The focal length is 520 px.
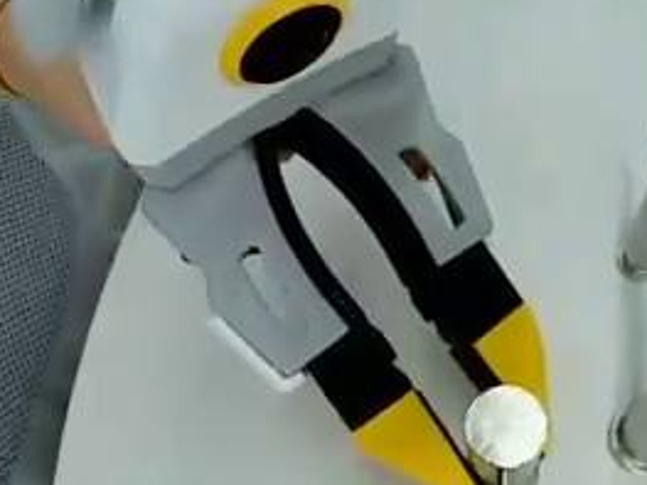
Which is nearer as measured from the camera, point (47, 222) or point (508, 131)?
point (508, 131)

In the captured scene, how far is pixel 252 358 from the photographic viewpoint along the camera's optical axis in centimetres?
13.4

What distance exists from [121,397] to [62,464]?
47mm

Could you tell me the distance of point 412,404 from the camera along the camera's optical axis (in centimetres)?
13.0

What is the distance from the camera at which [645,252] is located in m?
0.166

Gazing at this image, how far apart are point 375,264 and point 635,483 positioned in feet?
0.435

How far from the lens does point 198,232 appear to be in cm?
13.3

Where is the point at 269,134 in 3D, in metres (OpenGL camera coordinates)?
(-0.016, 0.030, -0.141)

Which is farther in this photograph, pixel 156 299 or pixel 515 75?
pixel 515 75

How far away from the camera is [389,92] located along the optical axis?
14.2 centimetres

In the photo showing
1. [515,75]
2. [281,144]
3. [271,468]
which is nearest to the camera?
[281,144]

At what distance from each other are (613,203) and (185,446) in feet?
0.681

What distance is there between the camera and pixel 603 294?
17.9 centimetres

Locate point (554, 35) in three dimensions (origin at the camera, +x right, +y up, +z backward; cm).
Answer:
(12.9, 13.3, -28.0)

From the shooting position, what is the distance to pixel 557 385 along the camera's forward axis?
6.49 inches

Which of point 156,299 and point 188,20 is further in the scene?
point 156,299

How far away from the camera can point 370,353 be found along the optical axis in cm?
13.3

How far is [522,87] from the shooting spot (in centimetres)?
25.7

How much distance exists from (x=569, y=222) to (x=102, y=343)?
0.222 metres

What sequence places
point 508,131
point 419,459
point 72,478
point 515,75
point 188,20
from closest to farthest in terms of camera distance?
point 188,20 < point 419,459 < point 72,478 < point 508,131 < point 515,75

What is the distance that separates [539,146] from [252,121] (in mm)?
158

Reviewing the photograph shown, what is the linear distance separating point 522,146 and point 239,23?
182 mm

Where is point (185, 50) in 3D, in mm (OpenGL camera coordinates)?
(-26, 34, -85)
